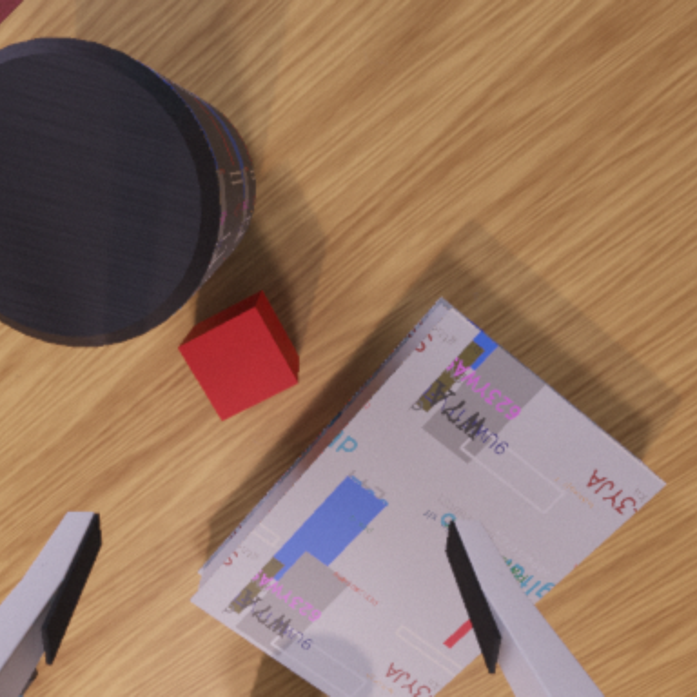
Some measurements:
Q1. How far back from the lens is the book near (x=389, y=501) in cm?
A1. 26.9 centimetres

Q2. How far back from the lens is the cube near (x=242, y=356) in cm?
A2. 24.1 centimetres

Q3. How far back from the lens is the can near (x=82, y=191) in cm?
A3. 15.1 centimetres

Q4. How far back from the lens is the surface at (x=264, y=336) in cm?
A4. 23.8 centimetres

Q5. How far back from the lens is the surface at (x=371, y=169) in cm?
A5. 25.2 centimetres

